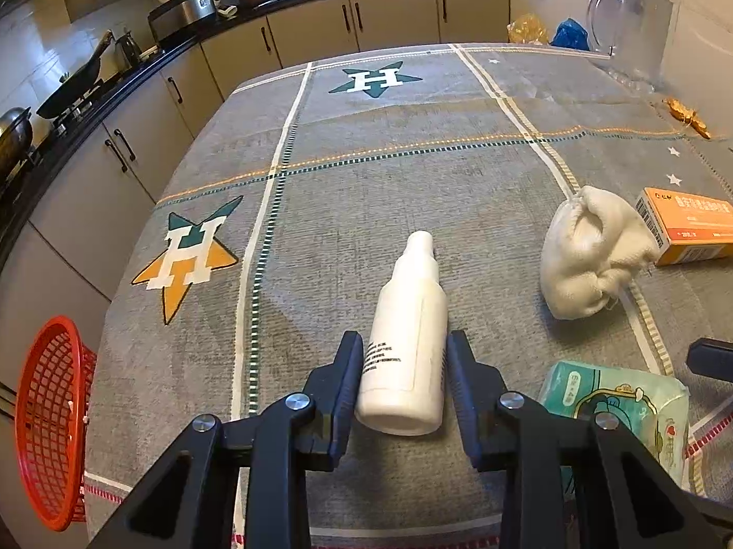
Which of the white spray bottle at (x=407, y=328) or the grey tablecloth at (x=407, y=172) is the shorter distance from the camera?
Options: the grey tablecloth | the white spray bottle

the white spray bottle

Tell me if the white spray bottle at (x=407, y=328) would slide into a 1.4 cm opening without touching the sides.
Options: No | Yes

No

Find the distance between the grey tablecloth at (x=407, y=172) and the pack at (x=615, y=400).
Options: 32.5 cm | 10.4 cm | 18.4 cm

18.4 cm

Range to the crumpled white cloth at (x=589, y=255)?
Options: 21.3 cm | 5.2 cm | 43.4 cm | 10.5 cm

10.5 cm

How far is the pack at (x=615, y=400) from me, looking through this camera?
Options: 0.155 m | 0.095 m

0.095 m

